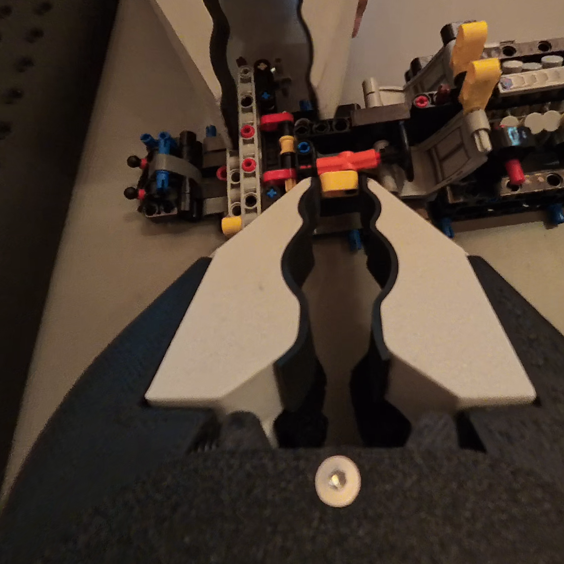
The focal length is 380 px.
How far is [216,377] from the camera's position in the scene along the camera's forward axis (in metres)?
0.073

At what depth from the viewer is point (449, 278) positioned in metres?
0.083

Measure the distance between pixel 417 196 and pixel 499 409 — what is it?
10.2 cm

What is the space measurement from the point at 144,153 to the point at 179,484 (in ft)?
0.599

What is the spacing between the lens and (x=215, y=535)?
0.172ft

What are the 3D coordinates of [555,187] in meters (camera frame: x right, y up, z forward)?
(0.105, 0.035, 0.124)

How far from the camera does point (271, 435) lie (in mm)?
150

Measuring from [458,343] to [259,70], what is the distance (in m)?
0.149

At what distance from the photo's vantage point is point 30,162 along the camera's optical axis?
0.635 ft

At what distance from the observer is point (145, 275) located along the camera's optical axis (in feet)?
0.602

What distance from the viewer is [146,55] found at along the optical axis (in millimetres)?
222

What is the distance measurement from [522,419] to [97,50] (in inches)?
10.68

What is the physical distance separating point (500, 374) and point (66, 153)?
0.218m

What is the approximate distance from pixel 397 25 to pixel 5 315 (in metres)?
0.237

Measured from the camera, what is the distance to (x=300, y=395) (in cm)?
8.1

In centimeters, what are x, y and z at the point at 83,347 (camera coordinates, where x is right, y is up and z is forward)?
(-8.0, -2.5, 18.1)

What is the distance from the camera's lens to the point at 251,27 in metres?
0.212

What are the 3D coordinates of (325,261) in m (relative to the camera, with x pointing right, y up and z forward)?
(0.020, 0.010, 0.165)
